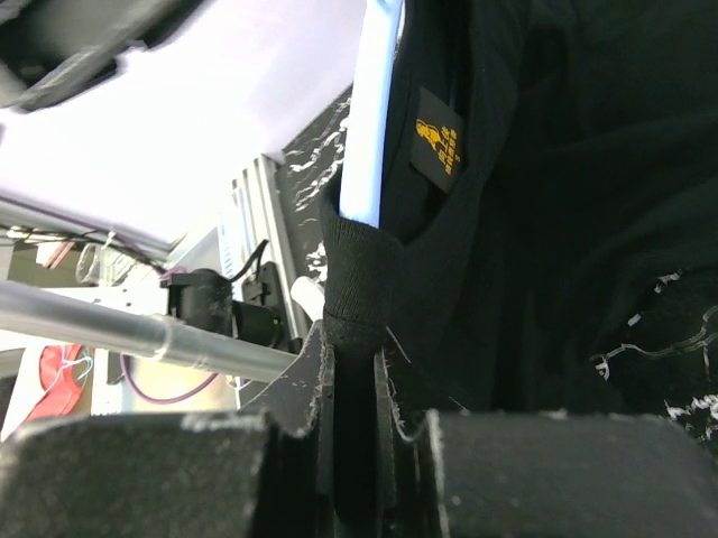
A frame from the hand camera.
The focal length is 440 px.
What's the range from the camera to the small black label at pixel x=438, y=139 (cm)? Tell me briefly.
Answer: The small black label at pixel x=438, y=139 is at a depth of 19.8 centimeters.
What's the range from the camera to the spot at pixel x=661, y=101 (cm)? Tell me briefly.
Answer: The spot at pixel x=661, y=101 is at a depth of 34.3 centimeters.
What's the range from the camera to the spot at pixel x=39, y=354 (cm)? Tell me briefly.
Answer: The spot at pixel x=39, y=354 is at a depth of 126.5 centimeters.
